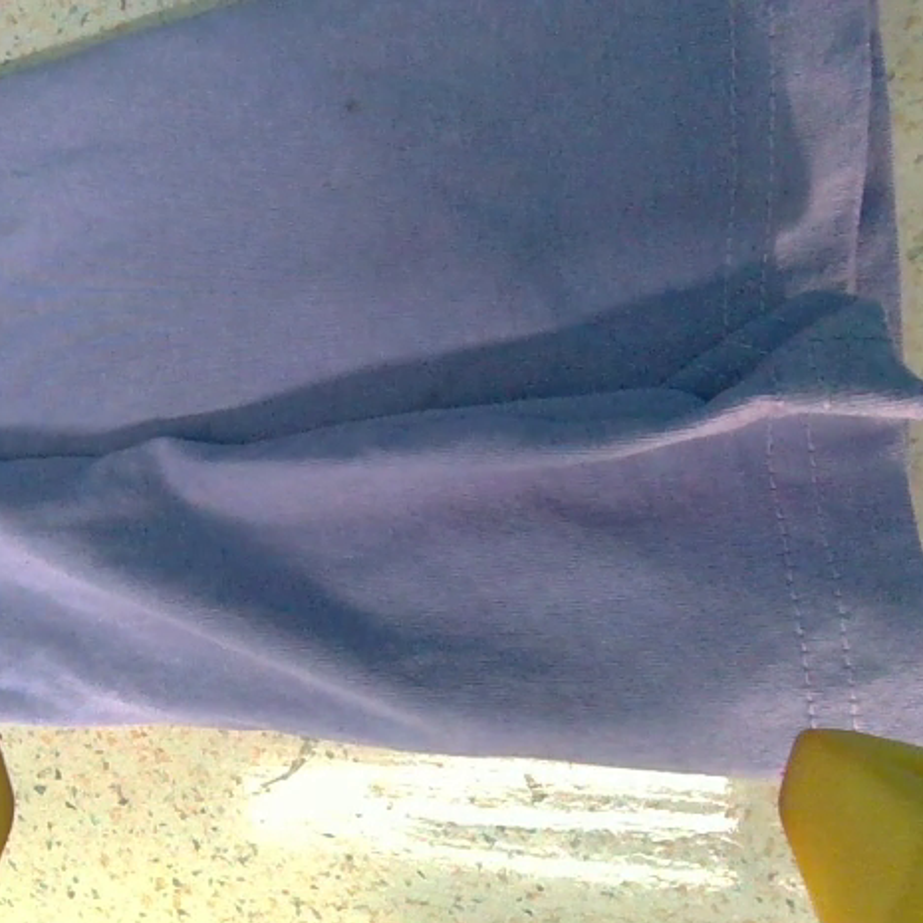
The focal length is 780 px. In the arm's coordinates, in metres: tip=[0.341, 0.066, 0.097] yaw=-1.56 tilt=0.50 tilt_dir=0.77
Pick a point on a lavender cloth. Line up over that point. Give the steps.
Lavender cloth: at (394, 372)
Going straight down, the gripper lands at: (513, 617)
Error right in the image: about -0.030 m
Error up in the image: about 0.050 m
Image right, in the arm's axes = (cos(yaw), sin(yaw)) = (cos(-1.56), sin(-1.56)) = (0.011, -1.000)
Image up, in the arm's axes = (-sin(yaw), cos(yaw)) = (1.000, 0.011)
Move = error right * image right + error up * image up = -0.030 * (0.011, -1.000) + 0.050 * (1.000, 0.011) = (0.050, 0.031) m
Target = tip + move = (0.341, 0.066) + (0.050, 0.031) = (0.391, 0.097) m
Distance to move = sqrt(0.050^2 + 0.031^2) = 0.059 m
Already lined up (within 0.02 m)? 0.059 >= 0.02, so no
